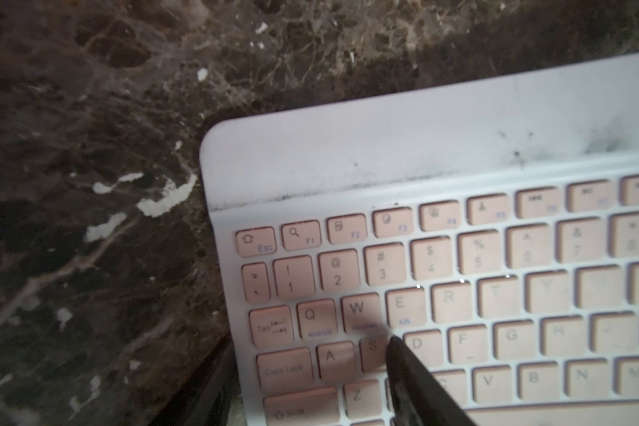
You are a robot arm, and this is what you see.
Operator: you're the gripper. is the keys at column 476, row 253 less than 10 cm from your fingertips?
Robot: Yes.
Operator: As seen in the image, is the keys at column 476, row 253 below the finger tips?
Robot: No.
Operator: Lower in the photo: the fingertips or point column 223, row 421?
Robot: Point column 223, row 421.
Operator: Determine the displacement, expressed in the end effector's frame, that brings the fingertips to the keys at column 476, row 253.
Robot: Right 6.2 cm, then up 3.4 cm, then forward 1.3 cm.
